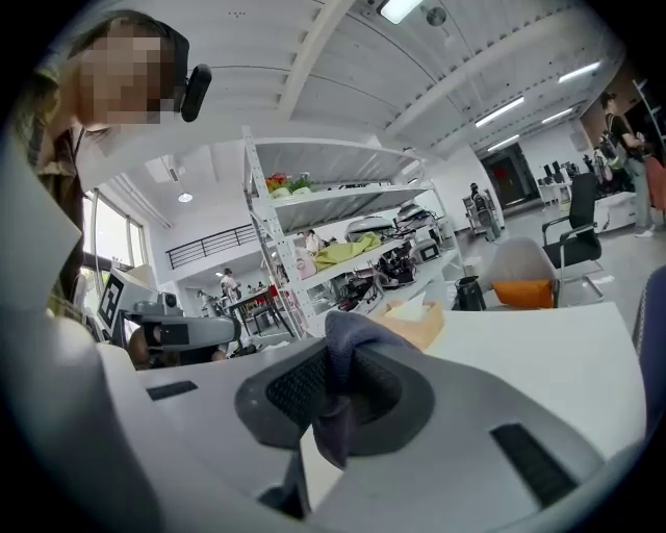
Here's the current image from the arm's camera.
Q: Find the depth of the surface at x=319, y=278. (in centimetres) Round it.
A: 75 cm
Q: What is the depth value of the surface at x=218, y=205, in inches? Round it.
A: 214 in
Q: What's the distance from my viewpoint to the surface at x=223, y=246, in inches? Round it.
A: 225 in
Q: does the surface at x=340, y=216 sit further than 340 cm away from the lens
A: No
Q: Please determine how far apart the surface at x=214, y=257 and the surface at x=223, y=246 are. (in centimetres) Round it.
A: 59 cm
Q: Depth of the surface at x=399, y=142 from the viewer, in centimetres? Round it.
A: 263 cm
